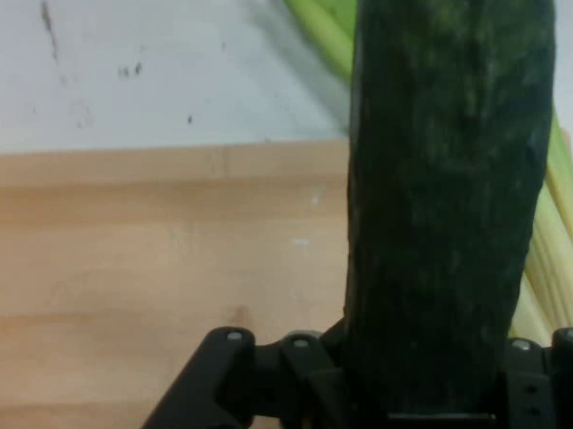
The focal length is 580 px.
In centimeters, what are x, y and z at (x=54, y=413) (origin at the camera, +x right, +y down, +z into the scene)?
(-12.4, 10.7, 31.1)

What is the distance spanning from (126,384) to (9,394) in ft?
0.207

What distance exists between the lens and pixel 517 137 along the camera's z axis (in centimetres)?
9.6

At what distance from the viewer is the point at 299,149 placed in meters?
0.331

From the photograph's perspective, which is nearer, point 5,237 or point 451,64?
point 451,64

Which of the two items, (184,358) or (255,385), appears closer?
(255,385)

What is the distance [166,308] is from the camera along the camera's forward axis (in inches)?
12.54

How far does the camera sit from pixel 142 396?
312 mm

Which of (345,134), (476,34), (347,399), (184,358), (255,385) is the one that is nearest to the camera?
(476,34)

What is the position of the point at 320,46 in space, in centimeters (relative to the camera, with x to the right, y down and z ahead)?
(1.9, -9.5, 33.0)

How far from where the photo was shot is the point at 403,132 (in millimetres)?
98

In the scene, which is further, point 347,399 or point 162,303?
point 162,303

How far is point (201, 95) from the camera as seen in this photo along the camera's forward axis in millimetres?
348

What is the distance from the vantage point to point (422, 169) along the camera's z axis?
3.86 inches

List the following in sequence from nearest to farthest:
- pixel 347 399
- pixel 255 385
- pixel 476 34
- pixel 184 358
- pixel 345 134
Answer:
pixel 476 34 < pixel 347 399 < pixel 255 385 < pixel 184 358 < pixel 345 134

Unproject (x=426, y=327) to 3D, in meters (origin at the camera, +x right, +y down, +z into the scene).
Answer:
(0.026, 0.021, 0.107)

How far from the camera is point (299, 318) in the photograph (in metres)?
0.318

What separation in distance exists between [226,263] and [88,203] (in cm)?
8.5

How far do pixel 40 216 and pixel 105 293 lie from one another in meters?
0.057

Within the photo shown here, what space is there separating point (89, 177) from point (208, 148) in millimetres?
69

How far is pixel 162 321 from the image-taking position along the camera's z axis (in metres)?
0.318

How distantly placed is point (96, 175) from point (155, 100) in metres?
0.058
